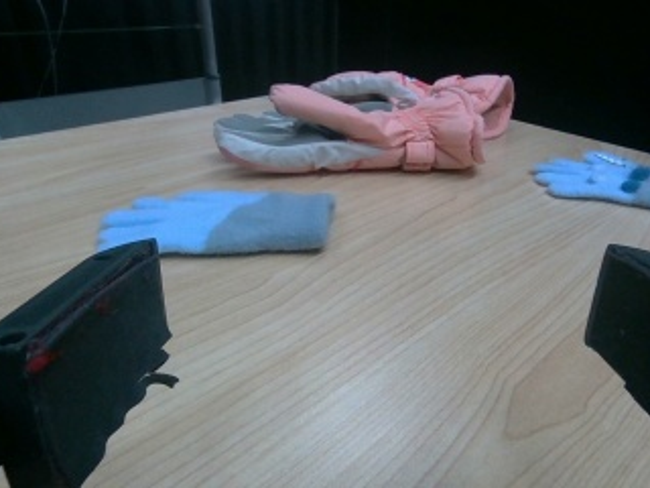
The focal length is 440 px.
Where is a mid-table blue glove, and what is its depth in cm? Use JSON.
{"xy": [218, 220], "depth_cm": 25.8}
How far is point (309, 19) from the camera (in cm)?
115.5
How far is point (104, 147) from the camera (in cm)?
39.4
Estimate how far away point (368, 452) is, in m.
0.143
